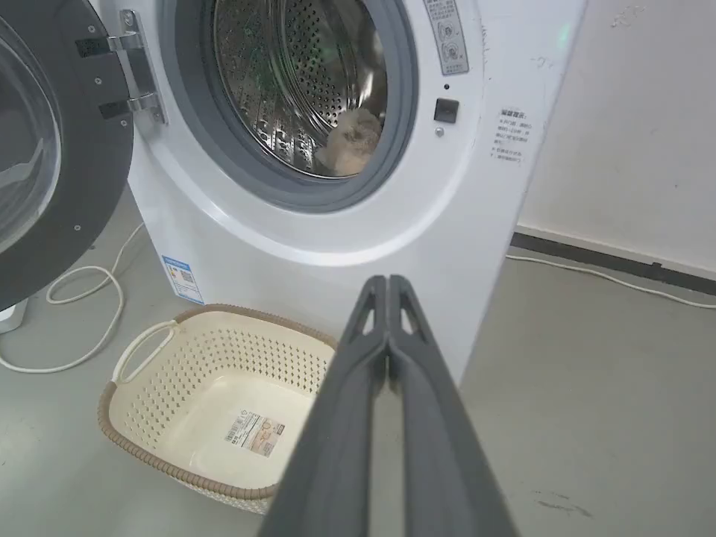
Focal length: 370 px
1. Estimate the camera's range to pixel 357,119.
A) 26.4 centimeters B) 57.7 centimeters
B
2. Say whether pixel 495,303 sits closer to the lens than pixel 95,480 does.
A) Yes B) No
B
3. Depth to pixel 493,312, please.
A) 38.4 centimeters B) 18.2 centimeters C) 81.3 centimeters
C
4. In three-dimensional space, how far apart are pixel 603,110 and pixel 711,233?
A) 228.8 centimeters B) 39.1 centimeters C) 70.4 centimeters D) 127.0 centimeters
B
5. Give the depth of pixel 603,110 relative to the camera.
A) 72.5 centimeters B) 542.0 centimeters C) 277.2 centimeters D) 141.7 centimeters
A
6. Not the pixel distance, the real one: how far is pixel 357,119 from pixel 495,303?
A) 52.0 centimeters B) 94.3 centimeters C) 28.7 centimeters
A
